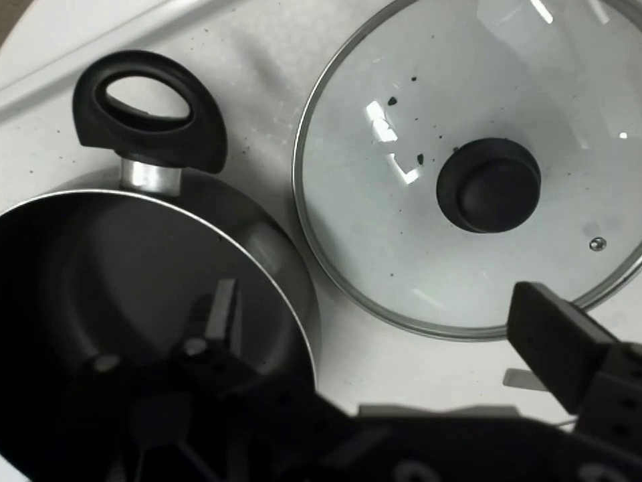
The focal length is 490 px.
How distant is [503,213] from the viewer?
0.963ft

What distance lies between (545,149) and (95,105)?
0.276 meters

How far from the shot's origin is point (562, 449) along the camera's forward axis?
3.27 inches

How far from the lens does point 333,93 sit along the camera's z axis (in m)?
0.332

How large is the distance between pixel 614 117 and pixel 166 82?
0.274 m

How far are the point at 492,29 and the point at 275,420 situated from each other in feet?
0.987

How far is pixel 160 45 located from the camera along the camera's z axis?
331mm

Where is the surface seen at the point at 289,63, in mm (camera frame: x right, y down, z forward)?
(-22, -119, 330)

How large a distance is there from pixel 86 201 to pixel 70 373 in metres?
0.160

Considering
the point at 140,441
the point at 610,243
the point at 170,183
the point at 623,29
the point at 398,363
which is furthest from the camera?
the point at 398,363

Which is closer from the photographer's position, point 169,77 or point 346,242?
point 169,77

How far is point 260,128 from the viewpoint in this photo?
346 mm

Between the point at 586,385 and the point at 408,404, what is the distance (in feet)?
1.020

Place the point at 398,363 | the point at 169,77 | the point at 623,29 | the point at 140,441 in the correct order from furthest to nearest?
the point at 398,363 > the point at 623,29 > the point at 169,77 > the point at 140,441

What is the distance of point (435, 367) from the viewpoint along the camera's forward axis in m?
0.408

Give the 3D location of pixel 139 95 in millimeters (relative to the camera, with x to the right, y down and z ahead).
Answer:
(-130, -104, 343)

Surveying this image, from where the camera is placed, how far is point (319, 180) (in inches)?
13.94

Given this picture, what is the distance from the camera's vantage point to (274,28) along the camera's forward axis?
32.3 cm

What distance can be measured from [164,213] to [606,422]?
0.337 meters

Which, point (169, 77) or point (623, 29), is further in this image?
point (623, 29)

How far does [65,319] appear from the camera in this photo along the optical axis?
40.6 centimetres

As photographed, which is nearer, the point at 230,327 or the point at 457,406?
the point at 230,327

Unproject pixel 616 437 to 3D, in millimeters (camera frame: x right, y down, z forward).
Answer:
(49, 33, 86)
